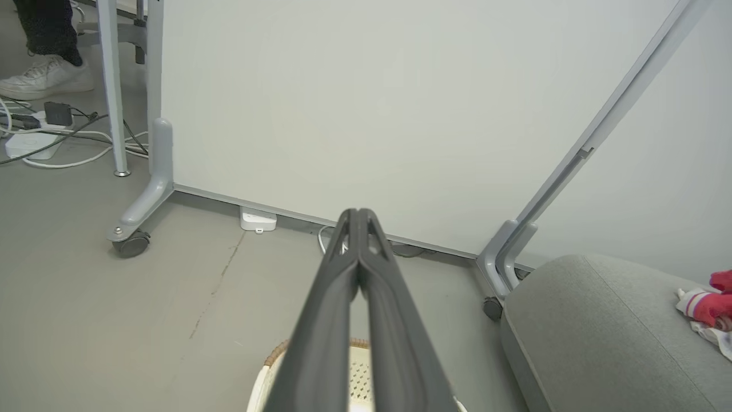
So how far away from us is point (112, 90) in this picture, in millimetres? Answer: About 664mm
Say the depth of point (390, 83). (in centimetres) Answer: About 60.0cm
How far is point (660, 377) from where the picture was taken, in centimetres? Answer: About 37.0cm
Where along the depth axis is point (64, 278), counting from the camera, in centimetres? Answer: About 49.9cm
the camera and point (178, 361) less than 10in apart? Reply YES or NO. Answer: NO
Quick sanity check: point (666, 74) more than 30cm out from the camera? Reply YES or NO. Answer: YES
